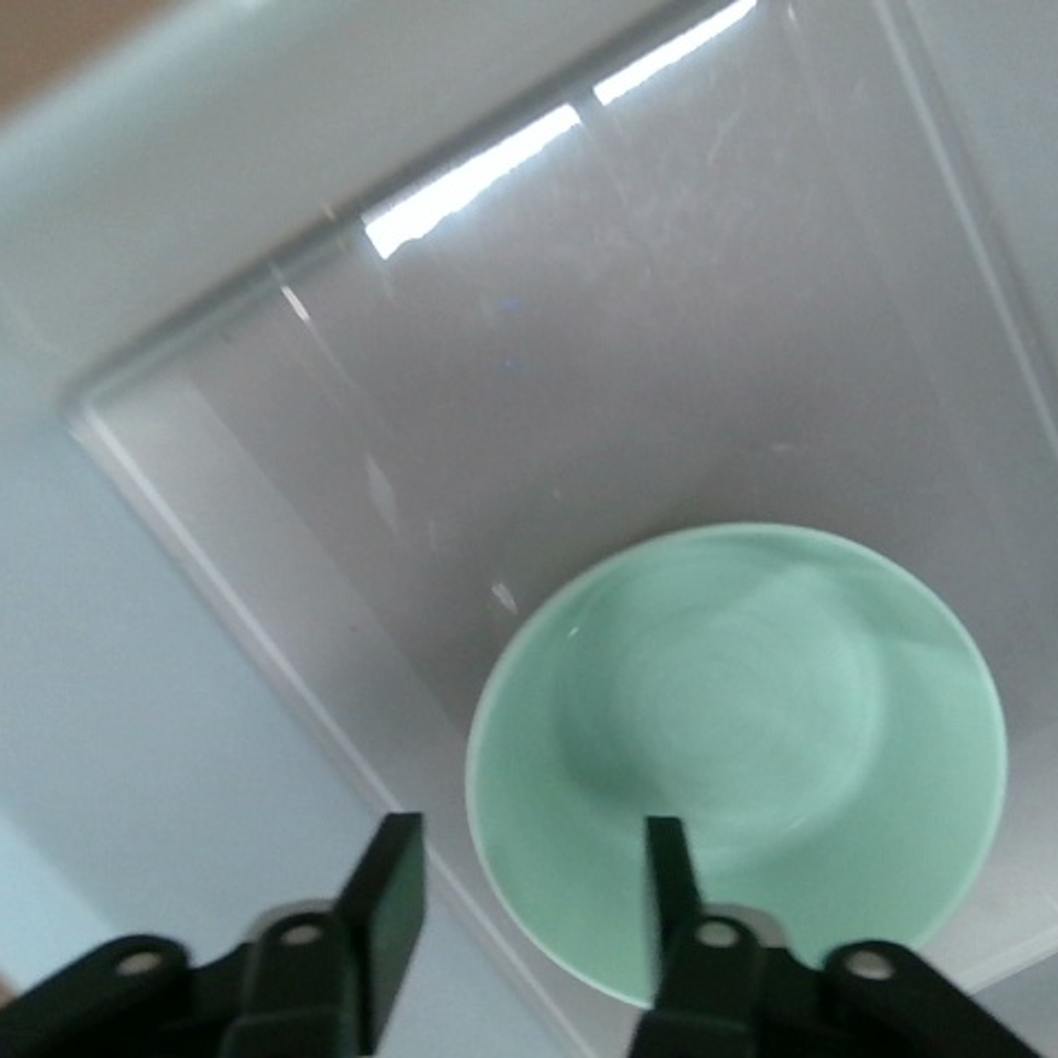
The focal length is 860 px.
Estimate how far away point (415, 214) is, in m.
0.20
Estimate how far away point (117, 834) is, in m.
0.16
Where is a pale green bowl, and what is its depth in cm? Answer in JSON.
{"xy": [763, 684], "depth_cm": 24.1}
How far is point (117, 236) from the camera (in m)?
0.20
